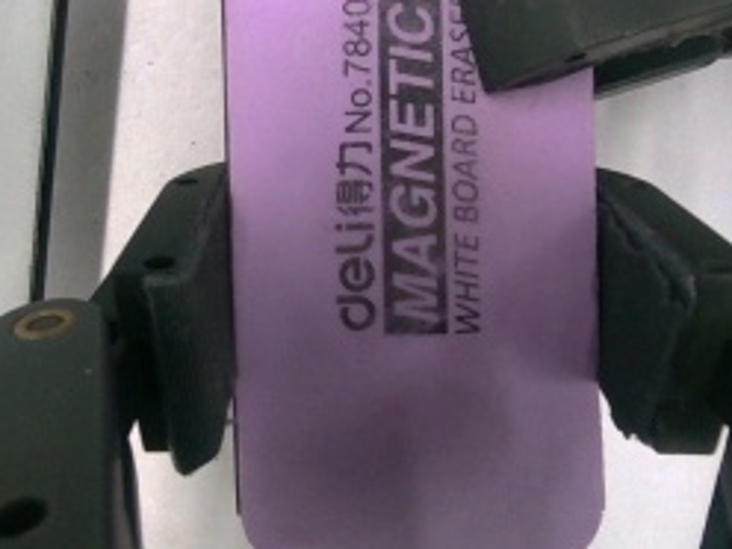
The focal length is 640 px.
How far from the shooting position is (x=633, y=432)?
0.09 metres

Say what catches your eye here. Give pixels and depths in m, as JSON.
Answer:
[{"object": "eraser", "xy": [417, 408], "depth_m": 0.100}]

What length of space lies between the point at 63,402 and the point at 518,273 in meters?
0.07

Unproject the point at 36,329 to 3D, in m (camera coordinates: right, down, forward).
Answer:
(-0.040, 0.007, 0.077)

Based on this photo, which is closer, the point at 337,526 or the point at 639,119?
the point at 337,526

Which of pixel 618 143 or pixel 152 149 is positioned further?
pixel 618 143

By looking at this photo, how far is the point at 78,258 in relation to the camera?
0.15m

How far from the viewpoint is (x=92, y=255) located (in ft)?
0.48

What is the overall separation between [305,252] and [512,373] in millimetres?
37

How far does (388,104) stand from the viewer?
96mm

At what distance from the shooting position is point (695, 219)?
0.09 m

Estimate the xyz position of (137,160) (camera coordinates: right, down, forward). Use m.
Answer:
(-0.052, -0.026, 0.147)

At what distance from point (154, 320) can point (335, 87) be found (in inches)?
1.74

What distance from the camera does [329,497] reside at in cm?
10.0

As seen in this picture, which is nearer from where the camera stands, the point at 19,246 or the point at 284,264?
the point at 284,264

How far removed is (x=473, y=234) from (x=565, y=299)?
1.7cm

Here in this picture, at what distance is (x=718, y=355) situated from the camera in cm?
8.1

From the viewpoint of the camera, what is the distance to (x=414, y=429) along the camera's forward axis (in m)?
0.10
